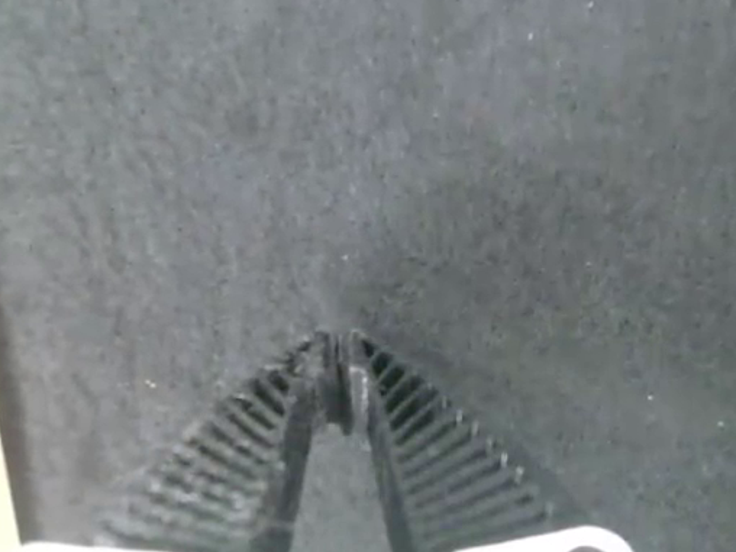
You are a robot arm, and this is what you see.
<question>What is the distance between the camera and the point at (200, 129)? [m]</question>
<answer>Approximately 0.125 m.</answer>
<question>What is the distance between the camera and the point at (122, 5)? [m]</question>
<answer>Approximately 0.122 m.</answer>
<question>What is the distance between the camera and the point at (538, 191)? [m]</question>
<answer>Approximately 0.122 m.</answer>
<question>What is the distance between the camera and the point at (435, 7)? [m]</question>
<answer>Approximately 0.117 m.</answer>
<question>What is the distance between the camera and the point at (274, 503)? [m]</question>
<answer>Approximately 0.087 m.</answer>
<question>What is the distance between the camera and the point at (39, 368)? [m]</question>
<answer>Approximately 0.138 m.</answer>
